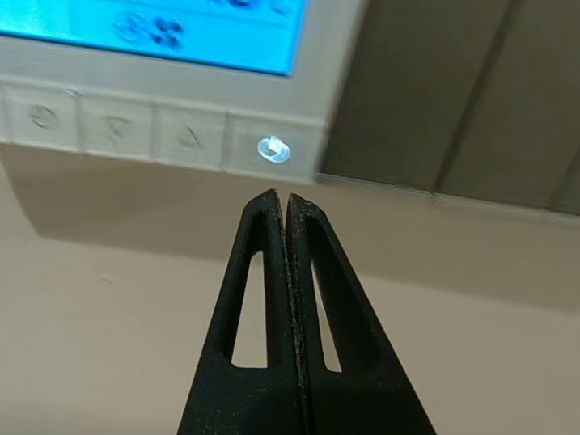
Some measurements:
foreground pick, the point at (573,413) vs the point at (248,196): the point at (248,196)
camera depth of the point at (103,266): 16.2cm
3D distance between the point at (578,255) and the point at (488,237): 3.0cm
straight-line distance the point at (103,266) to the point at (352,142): 9.0cm
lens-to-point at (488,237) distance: 16.0cm
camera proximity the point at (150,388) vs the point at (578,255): the point at (578,255)
